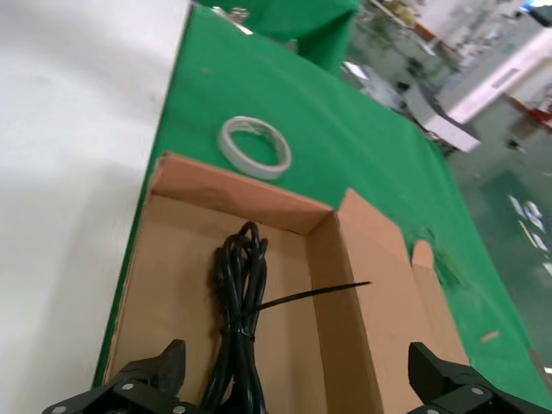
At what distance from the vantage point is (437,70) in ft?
15.848

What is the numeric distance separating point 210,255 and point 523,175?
4.808 m

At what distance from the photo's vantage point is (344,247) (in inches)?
12.84

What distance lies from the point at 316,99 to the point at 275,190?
0.333 m

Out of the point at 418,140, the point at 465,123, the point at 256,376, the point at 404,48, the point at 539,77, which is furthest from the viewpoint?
the point at 539,77

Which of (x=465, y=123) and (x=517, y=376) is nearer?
(x=517, y=376)

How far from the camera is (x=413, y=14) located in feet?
16.186

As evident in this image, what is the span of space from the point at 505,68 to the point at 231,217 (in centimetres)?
299.9

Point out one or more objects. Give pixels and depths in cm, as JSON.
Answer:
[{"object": "box", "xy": [173, 285], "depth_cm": 26.4}]

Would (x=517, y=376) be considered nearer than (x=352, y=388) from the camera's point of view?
No

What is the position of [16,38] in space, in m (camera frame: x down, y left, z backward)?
(-0.164, 0.250, -0.320)

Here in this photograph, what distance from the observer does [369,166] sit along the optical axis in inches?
22.06

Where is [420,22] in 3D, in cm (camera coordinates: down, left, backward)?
(-282.1, -215.7, -505.8)

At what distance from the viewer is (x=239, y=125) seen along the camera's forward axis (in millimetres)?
420

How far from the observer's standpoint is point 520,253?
269.4cm

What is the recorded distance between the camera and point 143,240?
272 millimetres

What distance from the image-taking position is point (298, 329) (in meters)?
0.306

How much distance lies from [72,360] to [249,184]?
0.606ft
